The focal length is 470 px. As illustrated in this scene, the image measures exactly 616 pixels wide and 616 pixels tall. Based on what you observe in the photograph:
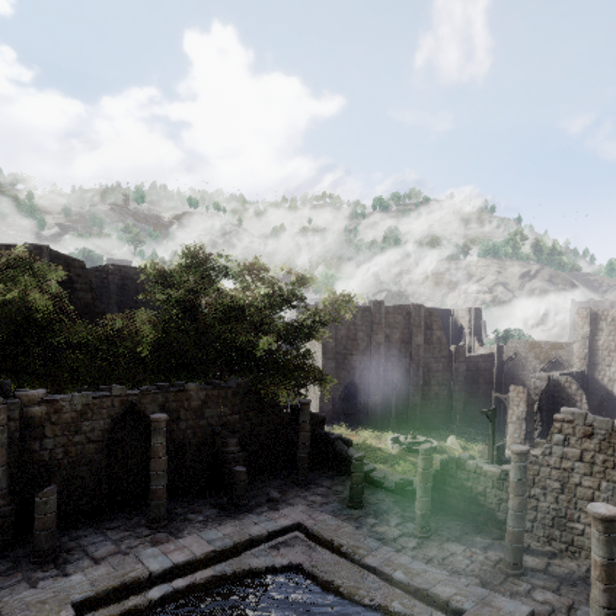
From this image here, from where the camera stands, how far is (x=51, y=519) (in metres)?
15.0

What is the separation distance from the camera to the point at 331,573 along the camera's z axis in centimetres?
1474

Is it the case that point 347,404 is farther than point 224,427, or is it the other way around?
point 347,404

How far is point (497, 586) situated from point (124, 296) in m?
35.5

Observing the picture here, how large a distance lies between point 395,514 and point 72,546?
11.5m

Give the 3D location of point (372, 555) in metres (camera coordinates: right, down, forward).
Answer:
(2.12, 8.04, 14.62)

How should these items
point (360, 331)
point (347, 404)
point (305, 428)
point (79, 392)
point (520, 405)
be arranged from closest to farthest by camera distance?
point (79, 392) < point (305, 428) < point (520, 405) < point (360, 331) < point (347, 404)

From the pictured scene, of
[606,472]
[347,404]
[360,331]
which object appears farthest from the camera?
[347,404]

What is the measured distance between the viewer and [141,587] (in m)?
13.4

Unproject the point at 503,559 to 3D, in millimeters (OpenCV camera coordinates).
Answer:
(6283, 8123, 14123)

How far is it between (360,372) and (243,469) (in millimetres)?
26694

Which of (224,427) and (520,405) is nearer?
(224,427)

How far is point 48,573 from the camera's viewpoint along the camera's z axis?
14.2 metres

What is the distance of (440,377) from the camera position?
46851 millimetres

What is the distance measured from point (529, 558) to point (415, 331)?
31828mm

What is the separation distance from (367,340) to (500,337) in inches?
868

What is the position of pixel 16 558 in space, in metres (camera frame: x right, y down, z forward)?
(-8.90, 7.83, 15.11)

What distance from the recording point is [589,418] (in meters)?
14.8

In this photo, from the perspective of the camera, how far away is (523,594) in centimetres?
1276

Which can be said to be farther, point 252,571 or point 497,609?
point 252,571

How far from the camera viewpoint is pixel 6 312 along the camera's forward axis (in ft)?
62.8

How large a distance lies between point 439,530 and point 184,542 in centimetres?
915

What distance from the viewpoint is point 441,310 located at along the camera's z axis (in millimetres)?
57276
